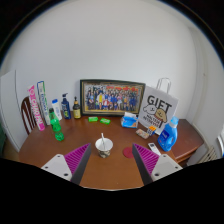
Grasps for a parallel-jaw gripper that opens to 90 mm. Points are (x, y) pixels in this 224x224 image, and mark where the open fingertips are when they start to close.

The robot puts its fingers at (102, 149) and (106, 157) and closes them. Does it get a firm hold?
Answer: Yes

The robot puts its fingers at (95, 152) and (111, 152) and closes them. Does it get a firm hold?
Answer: Yes

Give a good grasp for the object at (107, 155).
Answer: [[96, 152], [111, 152]]

